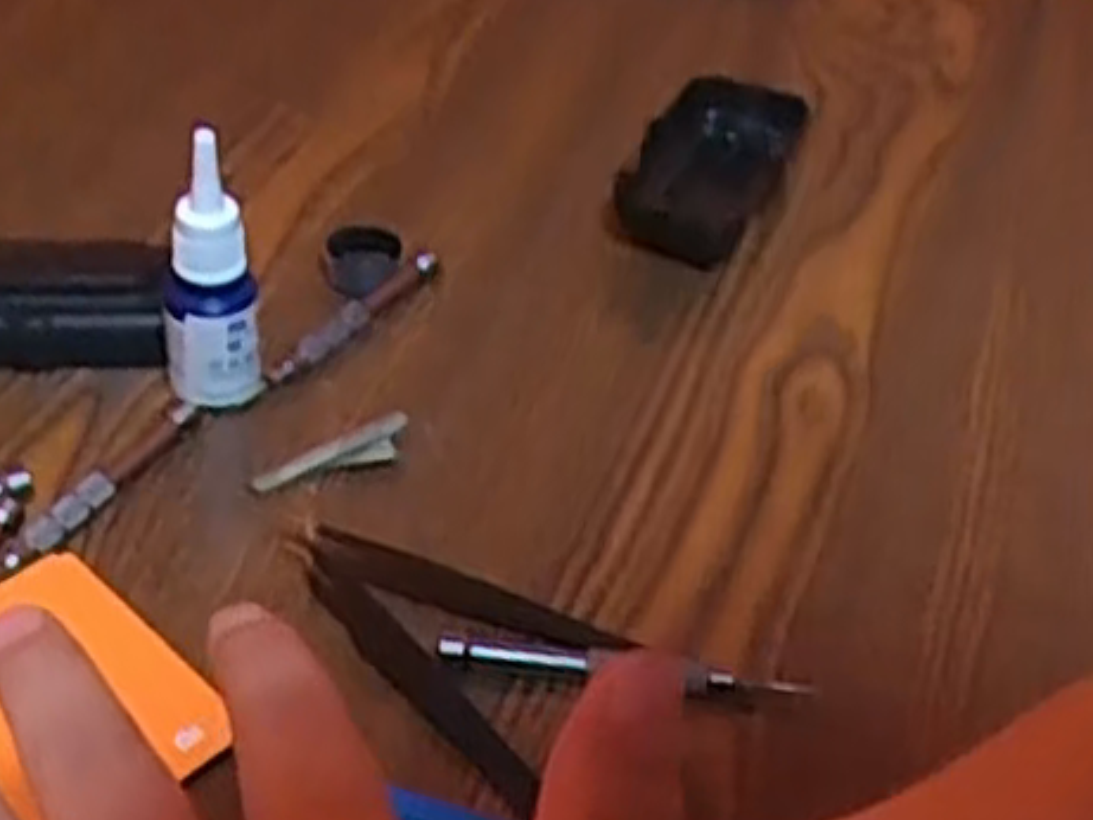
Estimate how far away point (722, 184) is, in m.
0.615
